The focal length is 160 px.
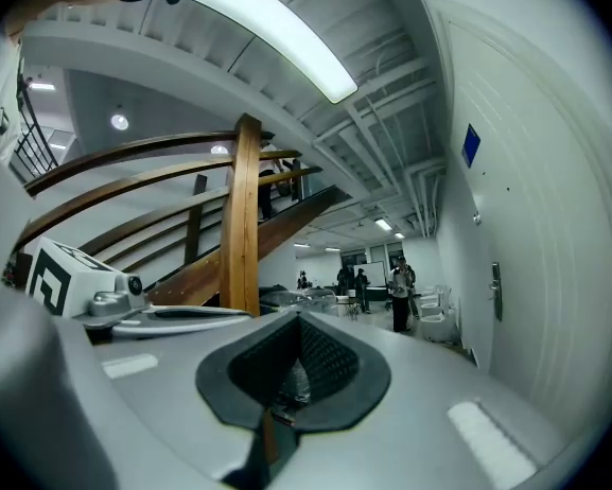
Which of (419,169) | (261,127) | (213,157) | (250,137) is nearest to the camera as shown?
(213,157)

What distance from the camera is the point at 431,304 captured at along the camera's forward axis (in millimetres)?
2943

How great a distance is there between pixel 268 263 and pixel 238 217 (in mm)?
1766

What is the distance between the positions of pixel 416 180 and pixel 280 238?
71.43 inches

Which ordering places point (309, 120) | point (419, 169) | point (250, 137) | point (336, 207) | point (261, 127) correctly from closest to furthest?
point (250, 137)
point (261, 127)
point (309, 120)
point (419, 169)
point (336, 207)

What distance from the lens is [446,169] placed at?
4.347 ft

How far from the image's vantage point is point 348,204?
2.48 meters

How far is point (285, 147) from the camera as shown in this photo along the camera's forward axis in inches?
47.72

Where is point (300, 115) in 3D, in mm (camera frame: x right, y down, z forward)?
(-40, -1077, 1097)

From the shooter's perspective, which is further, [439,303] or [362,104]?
[439,303]

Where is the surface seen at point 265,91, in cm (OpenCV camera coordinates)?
(-29.2, -111.6, 86.3)

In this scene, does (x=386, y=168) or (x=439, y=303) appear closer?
(x=386, y=168)

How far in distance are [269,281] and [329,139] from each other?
2.02m

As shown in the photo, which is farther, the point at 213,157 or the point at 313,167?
the point at 313,167

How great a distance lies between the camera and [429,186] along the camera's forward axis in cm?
184.3

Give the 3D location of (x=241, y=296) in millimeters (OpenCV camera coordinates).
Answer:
(-277, 224, 650)

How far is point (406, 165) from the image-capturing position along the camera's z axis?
147.0cm

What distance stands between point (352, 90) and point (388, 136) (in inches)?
22.40

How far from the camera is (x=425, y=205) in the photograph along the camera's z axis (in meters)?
2.29

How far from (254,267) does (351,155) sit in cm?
166.1

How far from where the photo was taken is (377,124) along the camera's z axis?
120.1 cm

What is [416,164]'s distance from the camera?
4.408ft

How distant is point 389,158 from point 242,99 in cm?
173.4
